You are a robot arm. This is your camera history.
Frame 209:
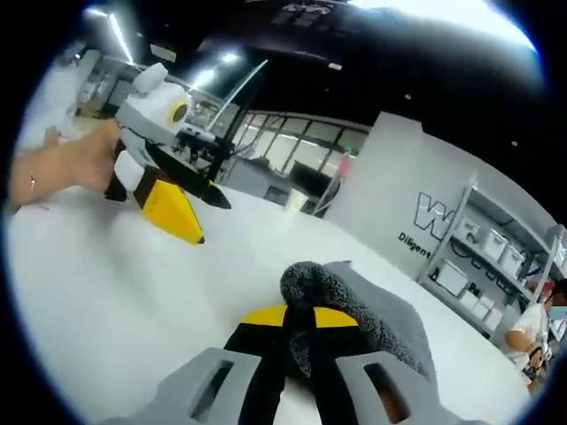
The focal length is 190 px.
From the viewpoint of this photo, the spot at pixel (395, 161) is 2.4 meters away.
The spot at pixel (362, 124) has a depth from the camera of 3.4 meters.
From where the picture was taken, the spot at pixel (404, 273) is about 2.2 meters away.
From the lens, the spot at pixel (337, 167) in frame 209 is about 3.7 meters away.
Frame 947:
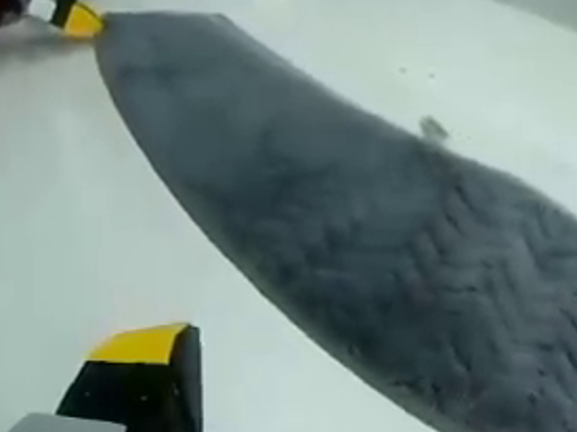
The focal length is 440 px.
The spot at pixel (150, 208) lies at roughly 0.3 meters from the camera.
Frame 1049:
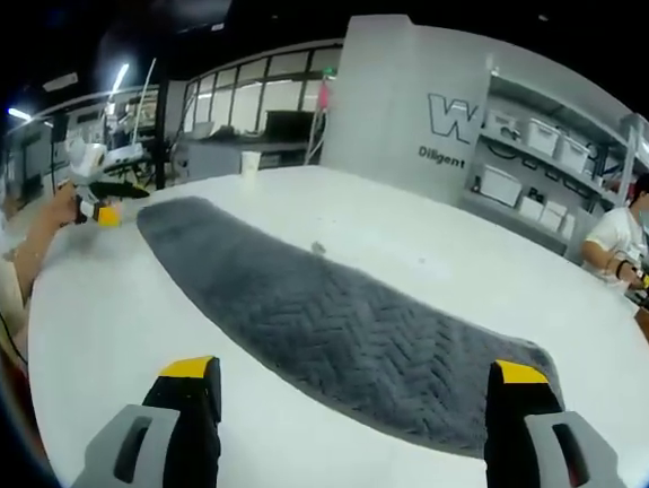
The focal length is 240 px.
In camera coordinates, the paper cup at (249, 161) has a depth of 0.8 meters.
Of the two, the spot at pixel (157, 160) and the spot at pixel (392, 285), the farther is the spot at pixel (157, 160).
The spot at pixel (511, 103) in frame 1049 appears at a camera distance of 1.6 meters.
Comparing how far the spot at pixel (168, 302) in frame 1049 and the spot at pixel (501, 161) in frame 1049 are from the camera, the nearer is the spot at pixel (168, 302) in frame 1049.
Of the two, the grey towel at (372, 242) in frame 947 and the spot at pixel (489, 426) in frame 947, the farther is the grey towel at (372, 242) in frame 947.
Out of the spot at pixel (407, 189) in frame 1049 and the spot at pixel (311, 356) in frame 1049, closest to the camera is the spot at pixel (311, 356) in frame 1049.
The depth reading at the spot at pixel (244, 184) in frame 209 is 2.5 meters.
